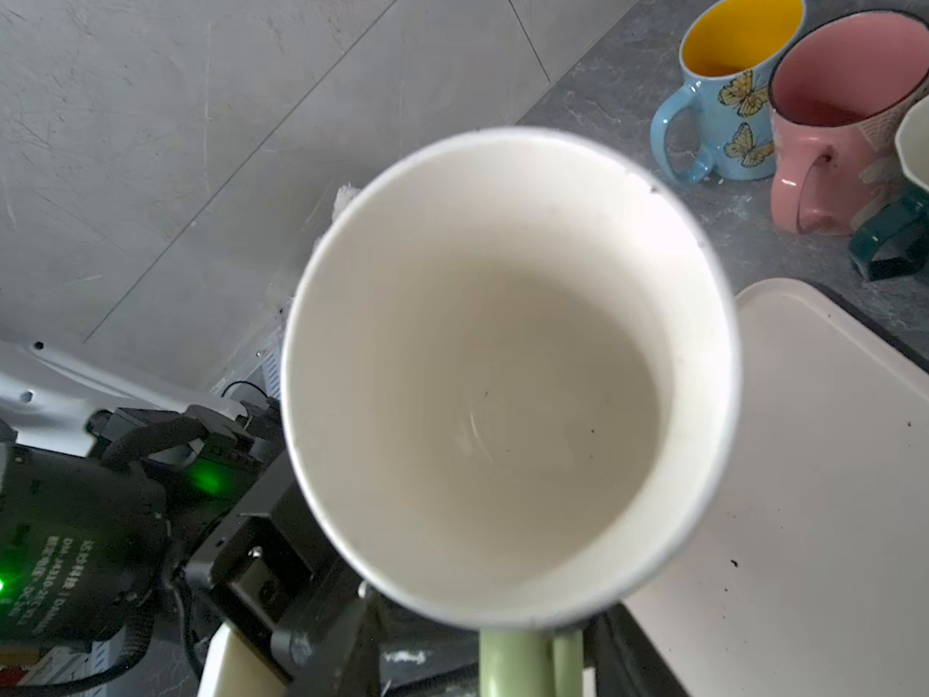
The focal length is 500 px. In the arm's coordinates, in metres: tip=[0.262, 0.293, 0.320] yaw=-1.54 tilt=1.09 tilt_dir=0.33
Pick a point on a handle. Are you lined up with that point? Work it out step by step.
Handle: at (530, 663)
Spot straight below the gripper: (479, 622)
Error right in the picture ≈ 0.011 m
Error up in the picture ≈ -0.006 m
Picture right, in the arm's axes = (cos(yaw), sin(yaw)) = (cos(-1.54), sin(-1.54)) = (0.031, -1.000)
Picture up, in the arm's axes = (-sin(yaw), cos(yaw)) = (1.000, 0.031)
Move = error right × picture right + error up × picture up = 0.011 × (0.031, -1.000) + (-0.006) × (1.000, 0.031) = (-0.006, -0.011) m
Goal = tip + move = (0.262, 0.293) + (-0.006, -0.011) = (0.256, 0.282) m
Length of the move = √((-0.006)² + (-0.011)²) = 0.013 m
Lined up (within 0.02 m)? 0.013 < 0.02, so yes
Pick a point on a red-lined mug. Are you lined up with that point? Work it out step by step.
Red-lined mug: at (848, 82)
Spot straight below the gripper: (479, 622)
Error right in the picture ≈ 0.175 m
Error up in the picture ≈ 0.315 m
Picture right, in the arm's axes = (cos(yaw), sin(yaw)) = (cos(-1.54), sin(-1.54)) = (0.031, -1.000)
Picture up, in the arm's axes = (-sin(yaw), cos(yaw)) = (1.000, 0.031)
Move = error right × picture right + error up × picture up = 0.175 × (0.031, -1.000) + 0.315 × (1.000, 0.031) = (0.320, -0.165) m
Goal = tip + move = (0.262, 0.293) + (0.320, -0.165) = (0.582, 0.128) m
Length of the move = √(0.320² + (-0.165)²) = 0.360 m
Lined up (within 0.02 m)? 0.360 ≥ 0.02, so no
